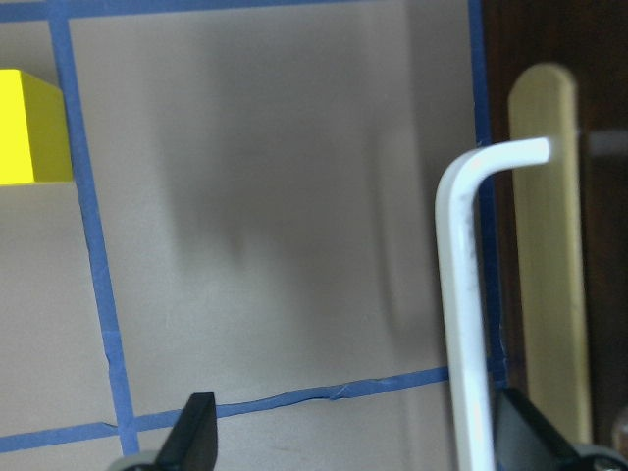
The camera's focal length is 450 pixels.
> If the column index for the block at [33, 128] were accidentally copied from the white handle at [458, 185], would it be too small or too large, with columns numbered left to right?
too large
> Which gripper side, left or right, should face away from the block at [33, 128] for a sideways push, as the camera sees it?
right
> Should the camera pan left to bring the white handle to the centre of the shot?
no
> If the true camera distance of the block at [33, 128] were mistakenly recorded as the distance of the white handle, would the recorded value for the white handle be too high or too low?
too high
